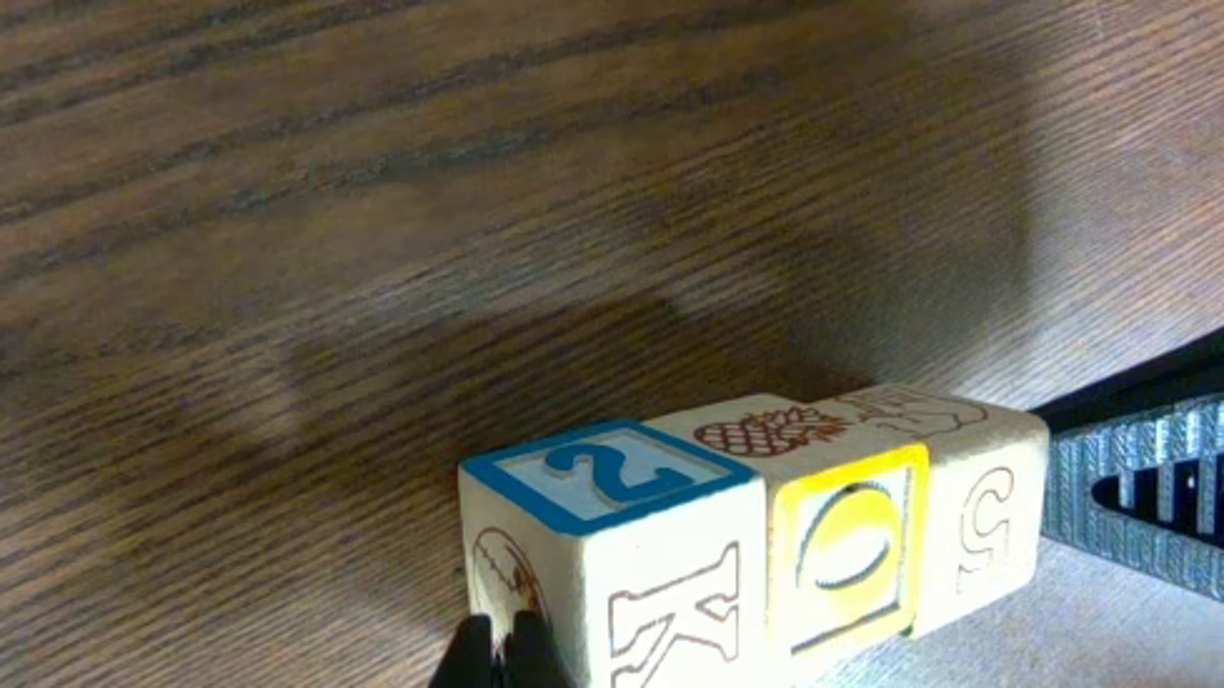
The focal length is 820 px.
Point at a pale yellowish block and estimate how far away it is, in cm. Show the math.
Pixel: (984, 439)
Edges: (919, 391), (1005, 591)
Apparent size = √((1005 − 919)² + (591 − 391)²) = 218 px
True size ≈ 3.4 cm
Depth = focal length × true size / apparent size = 820 × 3.4 / 218 = 12.8 cm
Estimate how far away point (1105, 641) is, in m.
0.22
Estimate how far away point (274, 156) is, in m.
0.09
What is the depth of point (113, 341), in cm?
9.0
